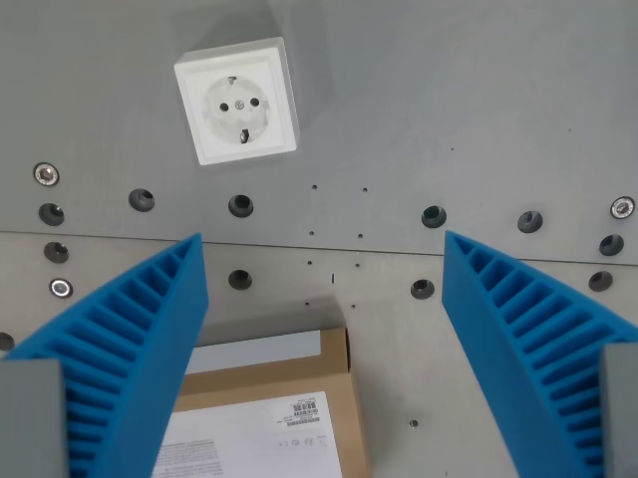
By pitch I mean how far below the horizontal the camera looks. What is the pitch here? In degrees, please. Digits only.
65
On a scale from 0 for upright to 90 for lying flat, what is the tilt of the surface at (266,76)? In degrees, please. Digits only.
88
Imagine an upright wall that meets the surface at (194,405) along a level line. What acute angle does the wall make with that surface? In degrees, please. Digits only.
87
